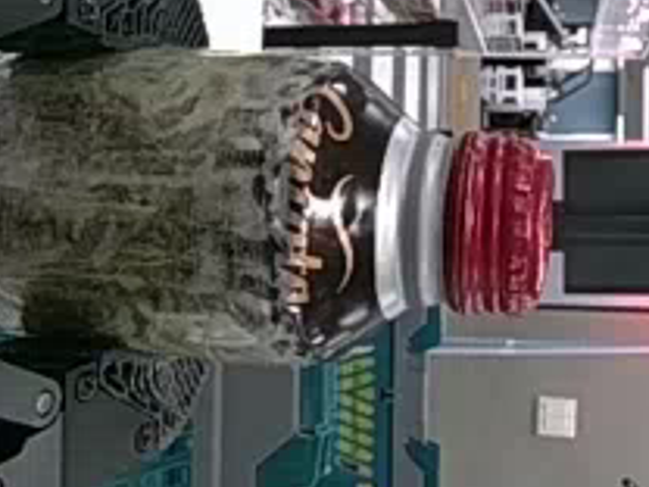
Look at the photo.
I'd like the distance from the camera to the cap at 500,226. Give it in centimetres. Looks like 13.2 centimetres.
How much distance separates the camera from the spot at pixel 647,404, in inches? The spot at pixel 647,404 sits about 81.5 inches away.
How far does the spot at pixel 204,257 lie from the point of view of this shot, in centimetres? 12.7 centimetres.
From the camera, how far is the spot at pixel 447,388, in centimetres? I'd estimate 229.3 centimetres.
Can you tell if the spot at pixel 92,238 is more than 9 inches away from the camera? No.
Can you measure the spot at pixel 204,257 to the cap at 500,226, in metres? Straight line: 0.057 metres.
